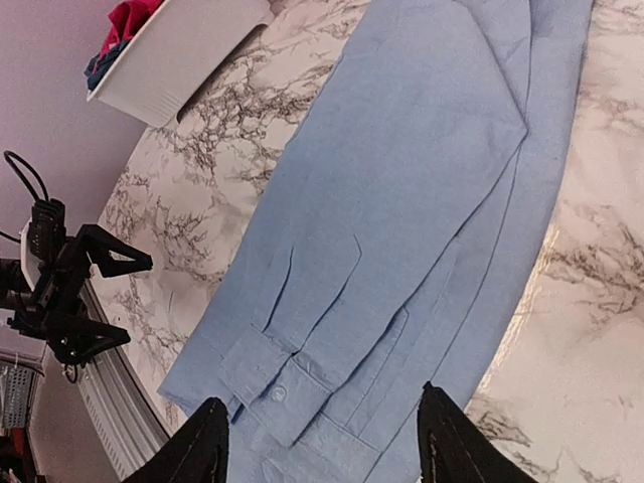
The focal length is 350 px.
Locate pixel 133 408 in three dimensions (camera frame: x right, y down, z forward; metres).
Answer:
(-0.244, 0.228, 0.387)

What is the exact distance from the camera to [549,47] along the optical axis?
0.233 metres

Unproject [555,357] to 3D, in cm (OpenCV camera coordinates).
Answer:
(15.2, 7.4, 17.3)

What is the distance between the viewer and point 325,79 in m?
0.383

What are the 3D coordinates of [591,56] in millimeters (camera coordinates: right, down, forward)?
(243, -160, 207)

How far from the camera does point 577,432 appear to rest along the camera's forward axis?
147mm

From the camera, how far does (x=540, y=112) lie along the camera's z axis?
223 mm

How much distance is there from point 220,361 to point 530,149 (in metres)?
0.323

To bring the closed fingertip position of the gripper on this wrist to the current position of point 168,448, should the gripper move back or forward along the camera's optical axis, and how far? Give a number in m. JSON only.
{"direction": "back", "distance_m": 0.030}

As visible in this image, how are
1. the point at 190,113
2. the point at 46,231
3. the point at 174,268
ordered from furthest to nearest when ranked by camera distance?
the point at 190,113 > the point at 174,268 > the point at 46,231

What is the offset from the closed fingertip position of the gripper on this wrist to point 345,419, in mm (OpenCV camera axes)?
(22, 82, 141)

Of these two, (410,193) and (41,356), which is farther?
(41,356)

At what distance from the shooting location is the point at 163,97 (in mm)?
515

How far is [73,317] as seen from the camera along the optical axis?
0.846ft

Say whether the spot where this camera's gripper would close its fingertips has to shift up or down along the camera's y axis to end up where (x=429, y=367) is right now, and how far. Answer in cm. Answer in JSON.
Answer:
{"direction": "down", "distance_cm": 3.5}

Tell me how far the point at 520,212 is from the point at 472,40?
176 millimetres

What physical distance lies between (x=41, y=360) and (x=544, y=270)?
1.038m

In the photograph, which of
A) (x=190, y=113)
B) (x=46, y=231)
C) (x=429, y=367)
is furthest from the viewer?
(x=190, y=113)

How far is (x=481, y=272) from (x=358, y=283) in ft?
0.297

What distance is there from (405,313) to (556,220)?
127 mm

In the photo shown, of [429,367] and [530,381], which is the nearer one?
[530,381]

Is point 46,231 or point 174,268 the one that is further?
point 174,268

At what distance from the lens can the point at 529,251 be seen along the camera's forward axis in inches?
7.91

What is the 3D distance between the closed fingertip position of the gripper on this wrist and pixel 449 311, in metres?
0.152

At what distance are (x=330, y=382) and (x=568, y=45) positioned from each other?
358mm

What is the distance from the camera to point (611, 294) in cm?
16.3

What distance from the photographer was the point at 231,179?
415 mm
